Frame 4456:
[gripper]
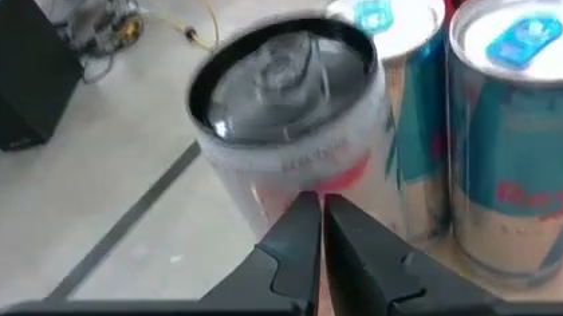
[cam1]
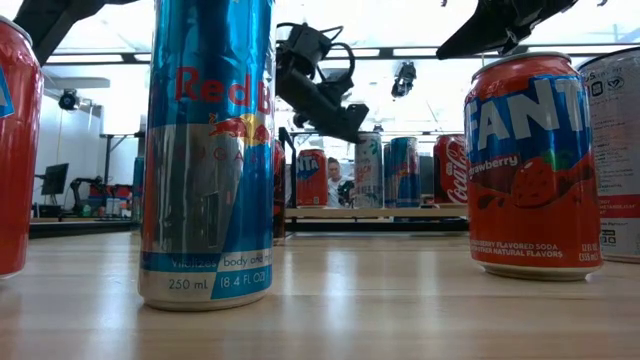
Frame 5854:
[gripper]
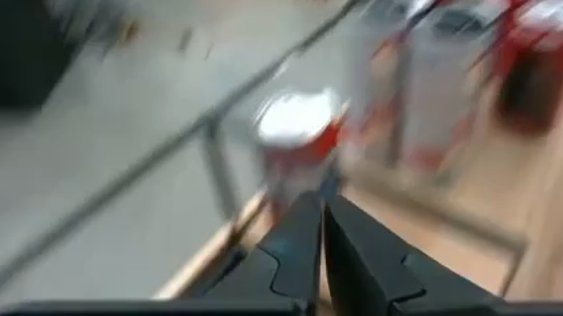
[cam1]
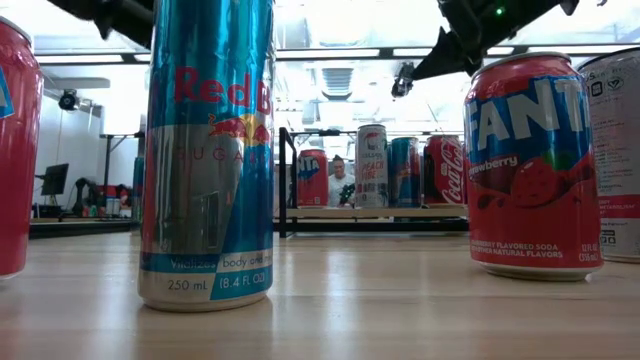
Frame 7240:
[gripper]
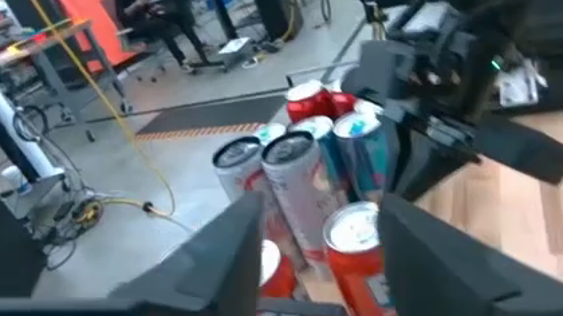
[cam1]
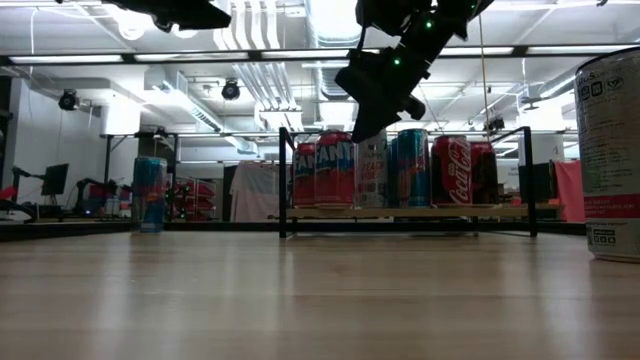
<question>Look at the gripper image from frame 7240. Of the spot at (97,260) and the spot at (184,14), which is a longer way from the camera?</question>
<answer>The spot at (184,14)</answer>
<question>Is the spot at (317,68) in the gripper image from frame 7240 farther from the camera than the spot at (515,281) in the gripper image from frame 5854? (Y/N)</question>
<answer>Y</answer>
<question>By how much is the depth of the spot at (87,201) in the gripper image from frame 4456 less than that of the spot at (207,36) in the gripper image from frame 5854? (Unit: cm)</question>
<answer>88.5 cm</answer>
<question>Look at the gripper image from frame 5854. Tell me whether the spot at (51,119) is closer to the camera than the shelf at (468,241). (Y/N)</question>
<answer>N</answer>
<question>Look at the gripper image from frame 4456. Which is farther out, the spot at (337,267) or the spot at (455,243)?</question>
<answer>The spot at (455,243)</answer>
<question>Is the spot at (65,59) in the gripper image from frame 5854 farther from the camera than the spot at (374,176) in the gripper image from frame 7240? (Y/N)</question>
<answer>Y</answer>
